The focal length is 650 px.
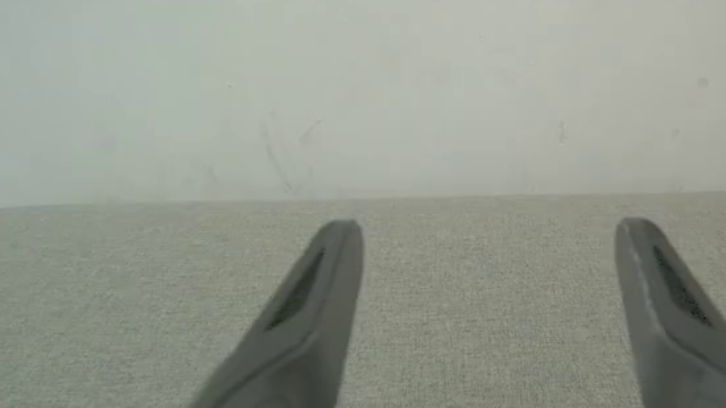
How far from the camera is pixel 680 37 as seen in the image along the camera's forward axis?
0.497 meters

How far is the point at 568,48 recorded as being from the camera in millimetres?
516

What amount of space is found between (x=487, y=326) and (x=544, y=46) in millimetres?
293

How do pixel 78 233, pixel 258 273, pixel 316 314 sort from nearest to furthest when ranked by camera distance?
pixel 316 314 < pixel 258 273 < pixel 78 233

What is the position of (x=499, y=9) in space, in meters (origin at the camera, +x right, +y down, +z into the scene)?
(0.107, -0.157, 0.507)

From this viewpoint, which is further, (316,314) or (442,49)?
(442,49)

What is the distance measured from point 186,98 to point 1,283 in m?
0.229

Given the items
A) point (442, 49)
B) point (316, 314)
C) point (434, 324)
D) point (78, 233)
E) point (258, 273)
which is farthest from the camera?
point (442, 49)

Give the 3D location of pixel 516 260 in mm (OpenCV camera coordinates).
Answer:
(84, 32, 357)

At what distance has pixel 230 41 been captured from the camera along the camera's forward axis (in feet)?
1.819

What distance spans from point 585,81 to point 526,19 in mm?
77

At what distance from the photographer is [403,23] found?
1.725 ft

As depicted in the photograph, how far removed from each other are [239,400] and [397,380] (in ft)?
0.736

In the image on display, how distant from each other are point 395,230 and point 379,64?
19.5cm

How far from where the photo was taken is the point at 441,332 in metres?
0.314

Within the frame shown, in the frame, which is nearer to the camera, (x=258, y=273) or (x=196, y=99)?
(x=258, y=273)

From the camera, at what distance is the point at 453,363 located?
0.966ft

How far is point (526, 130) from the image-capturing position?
0.561m

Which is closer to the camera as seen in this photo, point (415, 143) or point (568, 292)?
point (568, 292)

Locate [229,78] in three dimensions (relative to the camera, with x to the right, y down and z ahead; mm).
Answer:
(-110, -106, 573)

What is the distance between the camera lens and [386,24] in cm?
52.8

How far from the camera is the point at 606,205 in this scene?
1.379ft

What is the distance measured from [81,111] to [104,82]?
3.7cm
